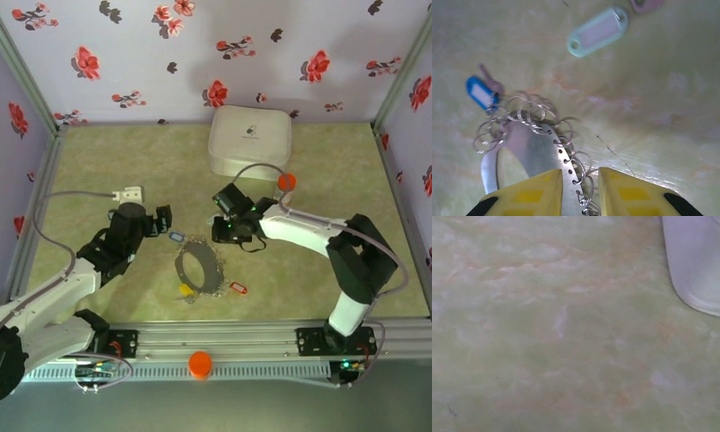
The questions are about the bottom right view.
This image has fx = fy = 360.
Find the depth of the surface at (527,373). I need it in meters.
0.289
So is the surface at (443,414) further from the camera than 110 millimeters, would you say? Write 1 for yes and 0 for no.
1
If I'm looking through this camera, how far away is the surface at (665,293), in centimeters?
38.9
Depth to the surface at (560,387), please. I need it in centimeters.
28.8
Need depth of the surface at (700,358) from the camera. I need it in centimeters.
34.2
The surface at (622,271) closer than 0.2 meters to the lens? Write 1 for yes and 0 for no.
0
